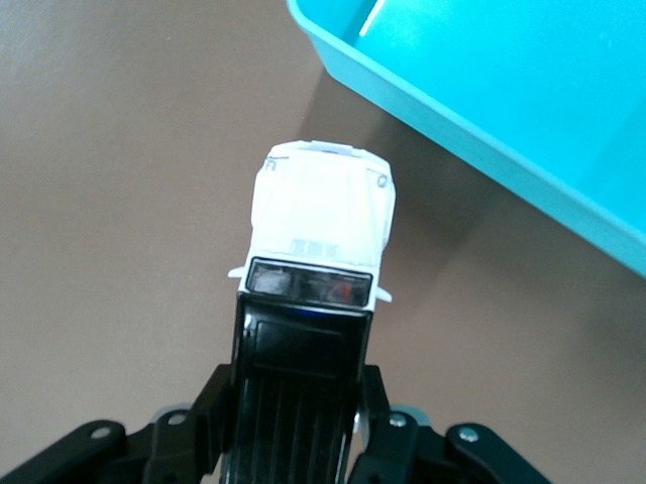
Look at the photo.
Camera distance of the point at [259, 24]?
0.262 m
Depth reading at the jeep at [318, 237]?
0.129 m
How far apart are the point at [497, 20] and the jeep at [318, 237] in real space, point to point?
0.224 m
Find the distance between the point at [62, 356] and the camera.
0.304 m
Where along the depth axis is the point at [471, 151], counting from the camera?
0.219 m
